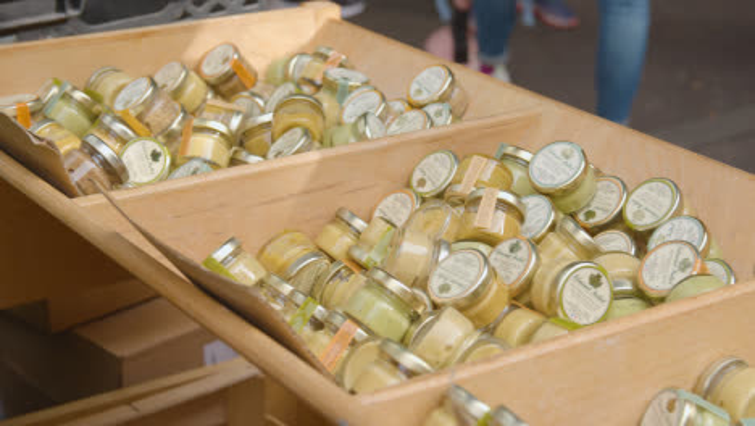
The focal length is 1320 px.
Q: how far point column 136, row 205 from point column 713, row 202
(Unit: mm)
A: 511 mm
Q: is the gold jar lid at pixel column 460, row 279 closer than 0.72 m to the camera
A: nope
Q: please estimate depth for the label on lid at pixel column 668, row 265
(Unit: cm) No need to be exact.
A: 111 cm
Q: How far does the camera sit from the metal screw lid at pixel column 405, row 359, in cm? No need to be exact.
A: 94 cm
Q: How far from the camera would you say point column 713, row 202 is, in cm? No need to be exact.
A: 119 cm
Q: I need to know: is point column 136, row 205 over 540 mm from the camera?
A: yep
